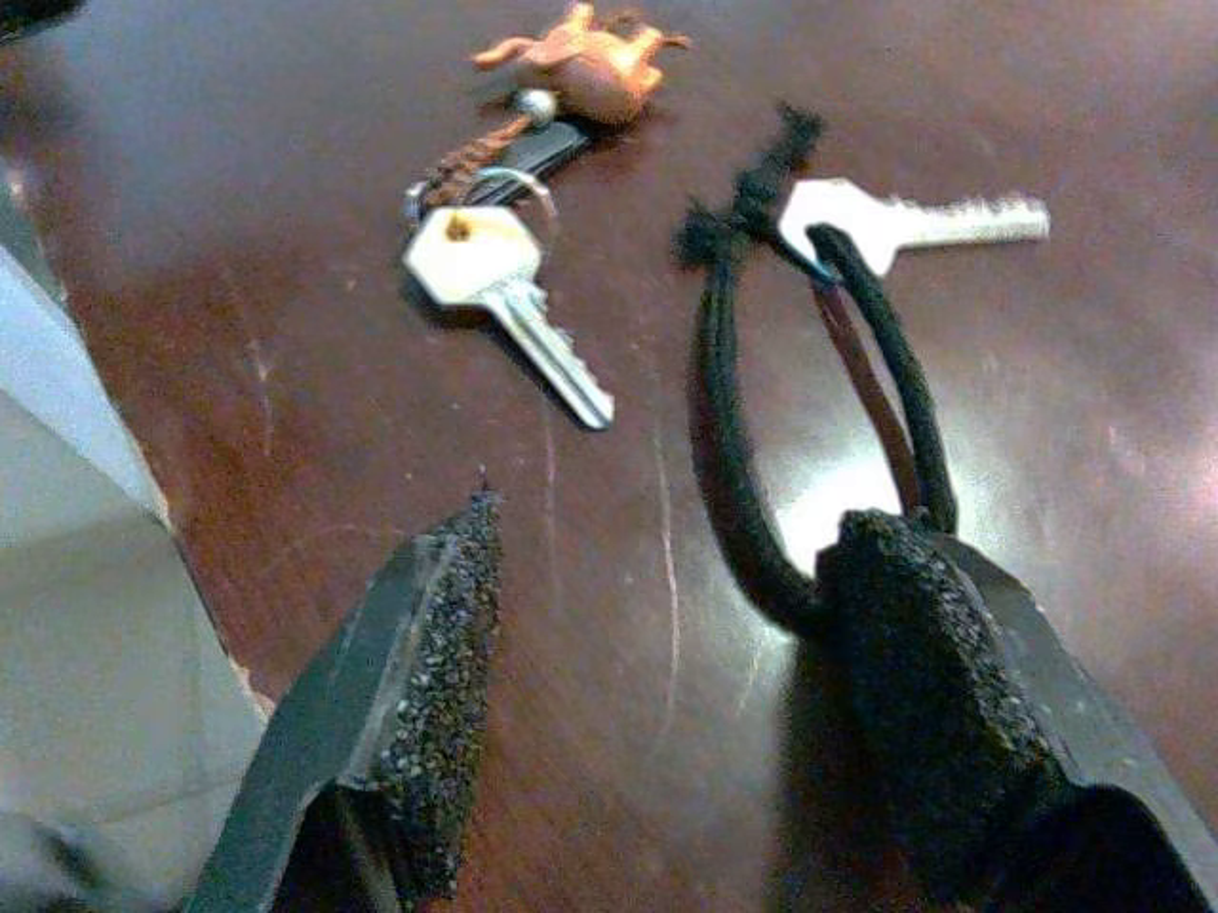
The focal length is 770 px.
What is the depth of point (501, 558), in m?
0.112
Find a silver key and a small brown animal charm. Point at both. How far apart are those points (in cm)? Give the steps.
Silver key: pixel (882, 227), depth: about 15.0 cm
Small brown animal charm: pixel (602, 77), depth: about 15.7 cm
Difference in the image plane: about 6.4 cm
Depth difference = 15.7 - 15.0 = 0.7 cm
Total distance = sqrt(difference in the image plane^2 + depth difference^2) = sqrt(6.4^2 + 0.7^2) = 6.4 cm
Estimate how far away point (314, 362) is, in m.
0.129
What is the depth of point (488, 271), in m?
0.132
